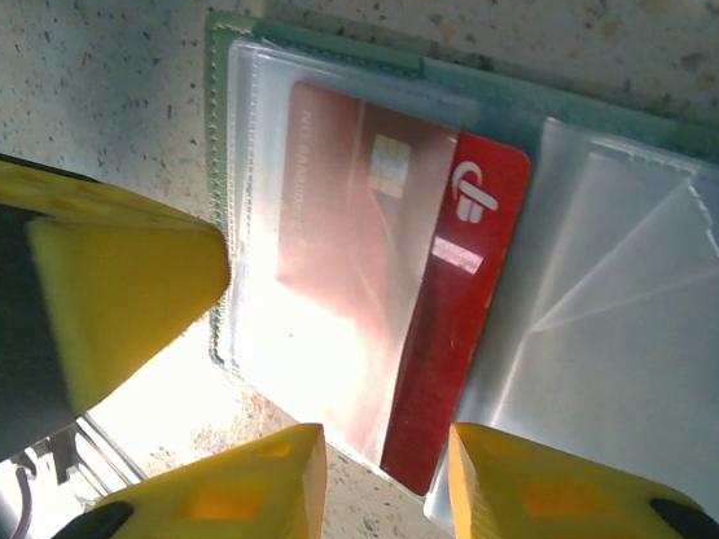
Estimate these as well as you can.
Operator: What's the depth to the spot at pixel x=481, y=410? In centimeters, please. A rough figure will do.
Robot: approx. 10 cm
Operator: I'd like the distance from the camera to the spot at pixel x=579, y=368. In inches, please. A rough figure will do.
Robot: approx. 3 in
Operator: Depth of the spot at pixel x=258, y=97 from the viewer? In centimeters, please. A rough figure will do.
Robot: approx. 12 cm
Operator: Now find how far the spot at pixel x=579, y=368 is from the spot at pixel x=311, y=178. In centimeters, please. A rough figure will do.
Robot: approx. 7 cm
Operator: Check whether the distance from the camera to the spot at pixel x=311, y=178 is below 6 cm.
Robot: nope
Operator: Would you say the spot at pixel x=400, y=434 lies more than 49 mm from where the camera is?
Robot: yep
